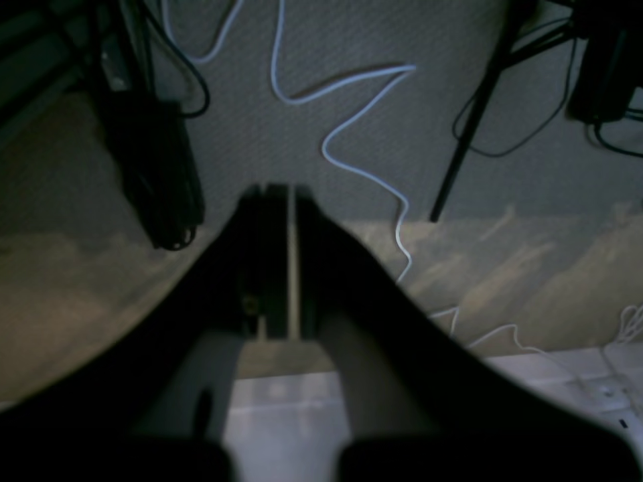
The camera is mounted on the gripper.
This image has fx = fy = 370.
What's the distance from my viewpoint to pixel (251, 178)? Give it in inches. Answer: approximately 24.6 inches
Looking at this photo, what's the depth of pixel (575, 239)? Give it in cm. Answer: approximately 91.9 centimeters
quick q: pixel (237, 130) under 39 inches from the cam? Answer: yes
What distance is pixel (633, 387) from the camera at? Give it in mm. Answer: approximately 1199 millimeters
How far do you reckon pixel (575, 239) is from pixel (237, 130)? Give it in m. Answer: approximately 0.825 meters
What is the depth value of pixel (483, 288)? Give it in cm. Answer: approximately 95.4 centimeters
